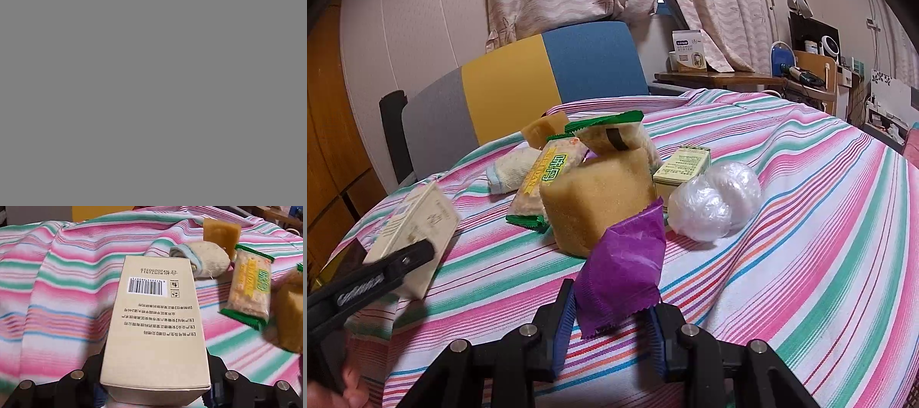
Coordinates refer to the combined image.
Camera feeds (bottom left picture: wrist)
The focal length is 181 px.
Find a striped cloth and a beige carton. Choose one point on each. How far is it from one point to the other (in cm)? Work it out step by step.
Striped cloth: pixel (37, 292), depth: about 16.0 cm
Beige carton: pixel (154, 325), depth: about 9.1 cm
Offset in the image plane: about 12.3 cm
Depth offset = 16.0 - 9.1 = 6.9 cm
Straight-line distance = sqrt(offset in the image plane^2 + depth offset^2) = sqrt(12.3^2 + 6.9^2) = 14.1 cm
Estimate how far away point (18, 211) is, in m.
0.625
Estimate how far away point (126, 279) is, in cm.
11.3
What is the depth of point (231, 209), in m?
0.772
